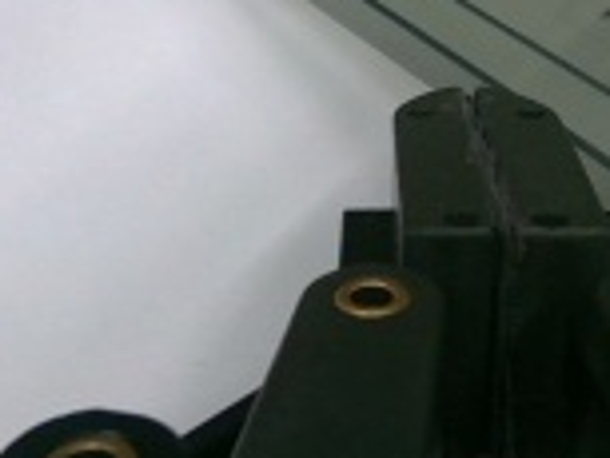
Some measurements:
What's the camera's distance to the spot at (348,125)? I need it in cm. Roughly is fine. Format: JSON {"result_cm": 14}
What distance is there between the spot at (77,149) and the spot at (308,240)? I need it in cm. Roughly is fine. Format: JSON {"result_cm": 4}
Could you figure out which of the spot at (544,29) and the spot at (77,149) is farther away? Format: JSON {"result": "spot at (77,149)"}
